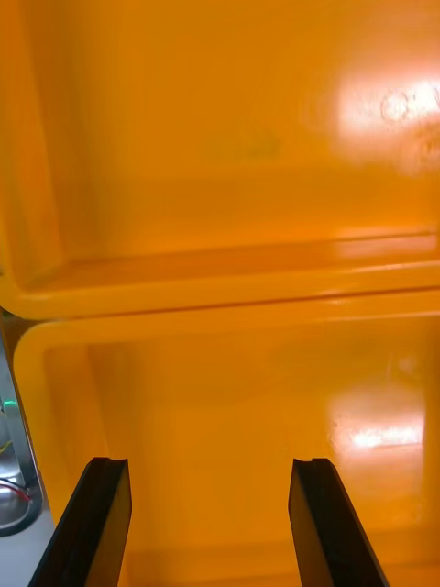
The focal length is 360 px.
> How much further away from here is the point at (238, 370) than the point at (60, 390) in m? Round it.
0.06 m
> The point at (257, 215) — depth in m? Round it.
0.25 m
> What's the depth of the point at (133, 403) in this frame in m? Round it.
0.28 m
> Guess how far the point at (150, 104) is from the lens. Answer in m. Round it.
0.23 m
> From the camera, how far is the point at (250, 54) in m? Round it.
0.22 m
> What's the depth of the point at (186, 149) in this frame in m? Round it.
0.24 m
